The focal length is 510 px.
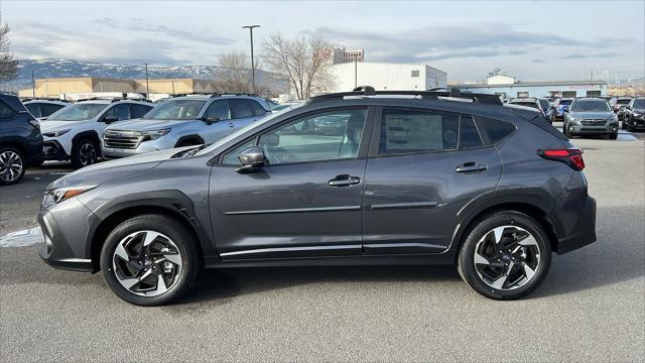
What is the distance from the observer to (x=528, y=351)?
3398mm

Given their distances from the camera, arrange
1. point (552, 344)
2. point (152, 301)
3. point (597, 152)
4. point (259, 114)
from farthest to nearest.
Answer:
point (597, 152)
point (259, 114)
point (152, 301)
point (552, 344)

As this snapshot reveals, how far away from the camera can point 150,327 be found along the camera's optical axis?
3.78 meters

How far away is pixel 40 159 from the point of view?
10.3 meters

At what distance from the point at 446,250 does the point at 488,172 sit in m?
0.72

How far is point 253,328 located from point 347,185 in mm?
1296

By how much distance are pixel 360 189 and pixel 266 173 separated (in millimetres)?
755

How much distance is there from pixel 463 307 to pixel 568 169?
1.45 meters

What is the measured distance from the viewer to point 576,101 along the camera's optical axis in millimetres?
21297

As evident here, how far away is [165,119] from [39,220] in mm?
6954

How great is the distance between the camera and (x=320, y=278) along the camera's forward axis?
15.5ft

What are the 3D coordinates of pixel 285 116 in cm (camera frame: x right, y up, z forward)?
(-31, 54, 423)

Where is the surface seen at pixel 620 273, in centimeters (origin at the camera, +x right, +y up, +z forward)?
(282, -87, 482)

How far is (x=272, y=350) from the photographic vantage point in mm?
3426

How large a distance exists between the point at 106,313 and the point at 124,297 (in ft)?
0.56

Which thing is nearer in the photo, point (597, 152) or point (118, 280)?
point (118, 280)

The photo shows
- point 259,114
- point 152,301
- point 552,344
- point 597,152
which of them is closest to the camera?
point 552,344

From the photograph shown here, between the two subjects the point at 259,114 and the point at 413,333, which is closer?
the point at 413,333

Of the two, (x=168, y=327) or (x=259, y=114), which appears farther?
(x=259, y=114)

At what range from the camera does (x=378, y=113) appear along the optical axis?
4258 millimetres

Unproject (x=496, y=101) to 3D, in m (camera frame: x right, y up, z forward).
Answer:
(1.57, 0.72, 4.59)

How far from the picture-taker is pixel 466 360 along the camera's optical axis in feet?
10.8

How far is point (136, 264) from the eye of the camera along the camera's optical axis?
412 centimetres
